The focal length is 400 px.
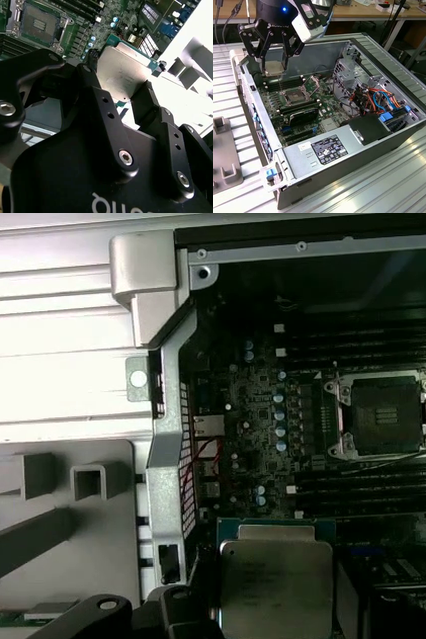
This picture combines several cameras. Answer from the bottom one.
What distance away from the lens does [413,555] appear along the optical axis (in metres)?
0.325

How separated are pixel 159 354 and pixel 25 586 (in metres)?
0.295

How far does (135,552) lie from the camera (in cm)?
37.8

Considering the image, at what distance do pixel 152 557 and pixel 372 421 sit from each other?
23.6 cm

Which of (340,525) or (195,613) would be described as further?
(340,525)

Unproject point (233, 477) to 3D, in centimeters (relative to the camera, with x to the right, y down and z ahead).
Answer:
(1.8, 4.5, 34.7)

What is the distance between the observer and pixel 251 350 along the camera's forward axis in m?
0.346

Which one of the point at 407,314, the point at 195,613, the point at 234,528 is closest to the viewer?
the point at 195,613

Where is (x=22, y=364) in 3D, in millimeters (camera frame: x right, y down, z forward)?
(-179, -59, 396)

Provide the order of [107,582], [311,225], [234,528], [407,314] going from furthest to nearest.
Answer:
[107,582]
[407,314]
[311,225]
[234,528]

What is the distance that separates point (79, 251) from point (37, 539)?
10.25 inches

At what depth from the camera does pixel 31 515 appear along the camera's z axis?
1.279ft

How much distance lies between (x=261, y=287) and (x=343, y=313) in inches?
4.43

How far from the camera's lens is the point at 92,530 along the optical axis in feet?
1.259

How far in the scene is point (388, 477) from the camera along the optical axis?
0.331 m

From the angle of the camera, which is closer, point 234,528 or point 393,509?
point 234,528

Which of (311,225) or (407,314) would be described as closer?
(311,225)

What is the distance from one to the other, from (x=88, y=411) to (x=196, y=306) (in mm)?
205

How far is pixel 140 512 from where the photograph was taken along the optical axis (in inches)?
15.02

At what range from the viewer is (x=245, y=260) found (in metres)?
0.200

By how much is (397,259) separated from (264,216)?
19.4 cm

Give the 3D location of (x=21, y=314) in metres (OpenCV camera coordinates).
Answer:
(-0.180, -0.106, 0.396)

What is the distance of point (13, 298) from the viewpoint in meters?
0.398
